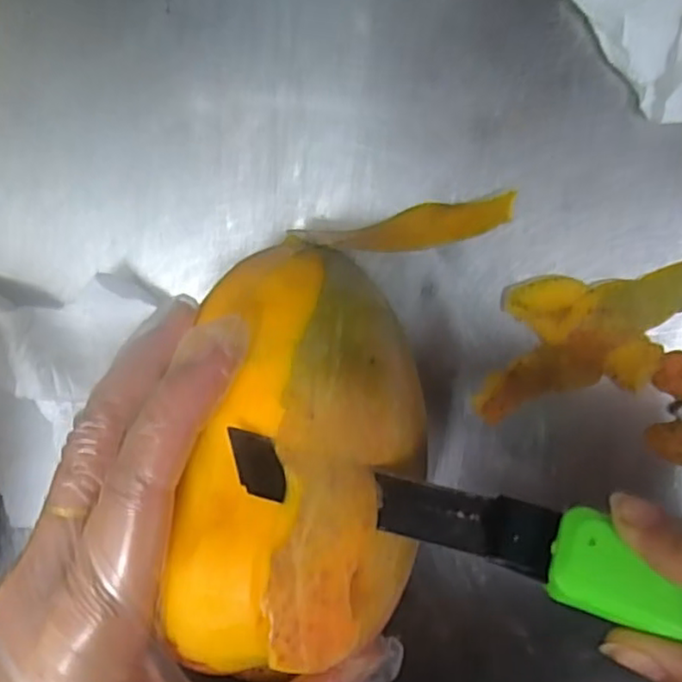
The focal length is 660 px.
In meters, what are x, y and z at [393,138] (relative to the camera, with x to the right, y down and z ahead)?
(0.022, -0.086, 0.280)

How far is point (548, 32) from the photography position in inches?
10.54

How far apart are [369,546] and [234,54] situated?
209 mm

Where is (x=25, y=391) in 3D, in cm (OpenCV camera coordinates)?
(-13.0, 2.1, 27.1)

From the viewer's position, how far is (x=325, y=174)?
0.282m

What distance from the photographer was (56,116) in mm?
291

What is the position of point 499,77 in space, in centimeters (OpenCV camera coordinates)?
(6.5, -10.9, 27.2)

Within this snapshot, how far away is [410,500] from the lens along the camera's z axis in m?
0.197

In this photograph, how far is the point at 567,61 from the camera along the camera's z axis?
26.8 centimetres

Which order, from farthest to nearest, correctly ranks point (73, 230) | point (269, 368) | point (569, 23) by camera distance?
point (73, 230) → point (569, 23) → point (269, 368)

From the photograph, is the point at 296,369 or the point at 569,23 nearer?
the point at 296,369

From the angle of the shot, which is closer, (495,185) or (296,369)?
(296,369)

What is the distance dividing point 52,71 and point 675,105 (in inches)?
10.20

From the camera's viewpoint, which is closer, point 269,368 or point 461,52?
point 269,368

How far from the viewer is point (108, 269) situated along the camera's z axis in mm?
295

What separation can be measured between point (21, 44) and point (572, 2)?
0.764ft

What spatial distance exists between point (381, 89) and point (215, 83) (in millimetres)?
71

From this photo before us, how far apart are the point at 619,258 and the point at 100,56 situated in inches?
9.36

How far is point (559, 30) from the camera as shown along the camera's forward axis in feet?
0.875

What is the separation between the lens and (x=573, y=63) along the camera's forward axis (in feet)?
0.879

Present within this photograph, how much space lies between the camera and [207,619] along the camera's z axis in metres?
0.191

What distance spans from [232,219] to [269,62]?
0.221 feet

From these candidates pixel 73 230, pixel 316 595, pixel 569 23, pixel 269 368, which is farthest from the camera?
pixel 73 230
